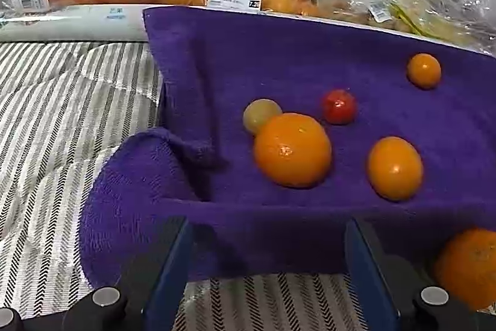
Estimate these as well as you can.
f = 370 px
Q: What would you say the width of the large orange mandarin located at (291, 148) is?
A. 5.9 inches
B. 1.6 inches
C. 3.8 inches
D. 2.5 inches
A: B
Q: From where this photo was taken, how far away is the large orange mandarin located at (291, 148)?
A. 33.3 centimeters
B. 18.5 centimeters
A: B
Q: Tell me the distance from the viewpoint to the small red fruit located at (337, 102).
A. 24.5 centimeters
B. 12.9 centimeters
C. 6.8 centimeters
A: A
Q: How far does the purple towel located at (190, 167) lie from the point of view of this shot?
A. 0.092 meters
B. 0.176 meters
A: B
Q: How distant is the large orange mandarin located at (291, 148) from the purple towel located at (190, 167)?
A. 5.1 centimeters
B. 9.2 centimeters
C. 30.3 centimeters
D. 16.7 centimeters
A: A
